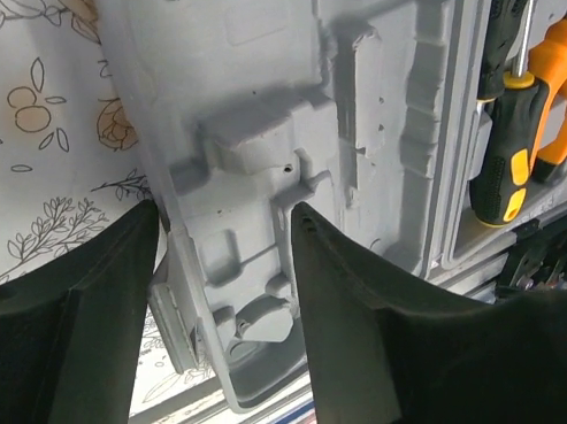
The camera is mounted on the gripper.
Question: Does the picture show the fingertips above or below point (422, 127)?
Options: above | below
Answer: below

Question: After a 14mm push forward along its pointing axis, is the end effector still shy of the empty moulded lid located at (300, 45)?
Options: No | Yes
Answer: Yes

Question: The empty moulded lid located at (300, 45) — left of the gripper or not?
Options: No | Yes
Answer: No

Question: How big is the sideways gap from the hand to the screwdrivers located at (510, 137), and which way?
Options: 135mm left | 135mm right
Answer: 135mm right

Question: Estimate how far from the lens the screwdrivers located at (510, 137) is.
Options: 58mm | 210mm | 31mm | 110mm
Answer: 210mm

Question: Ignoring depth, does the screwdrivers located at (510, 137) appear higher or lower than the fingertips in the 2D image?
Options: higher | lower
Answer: higher

